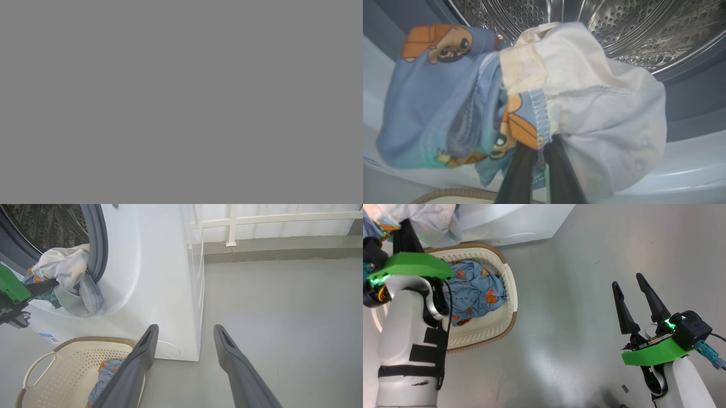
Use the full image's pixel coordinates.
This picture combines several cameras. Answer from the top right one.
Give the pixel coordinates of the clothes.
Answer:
[578, 93]

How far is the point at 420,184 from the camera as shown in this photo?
20.3 cm

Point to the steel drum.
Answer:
(618, 25)
